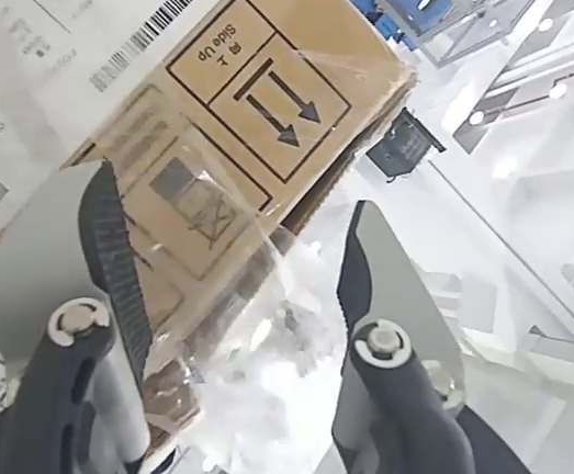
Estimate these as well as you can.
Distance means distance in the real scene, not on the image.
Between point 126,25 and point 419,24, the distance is 5248 mm.
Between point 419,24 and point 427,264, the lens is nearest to point 419,24.
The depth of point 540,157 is 5916 mm.
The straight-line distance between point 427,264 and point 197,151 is 6012 mm.
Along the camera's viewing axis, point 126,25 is 138 mm out.
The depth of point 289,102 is 153 mm.
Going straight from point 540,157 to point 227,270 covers 6468 mm.
